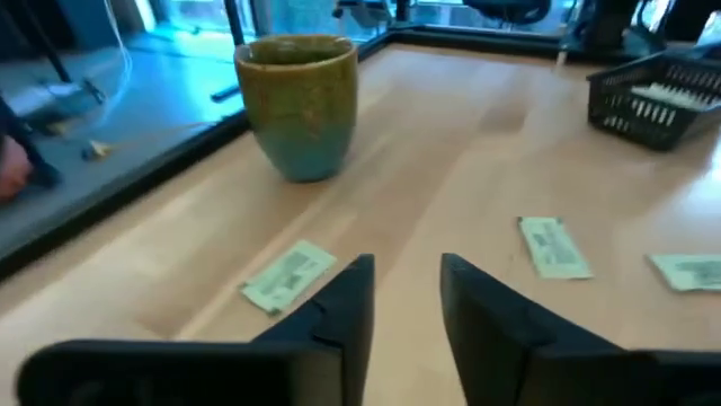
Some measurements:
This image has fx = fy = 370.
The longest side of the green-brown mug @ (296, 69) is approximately 13.4 centimeters.
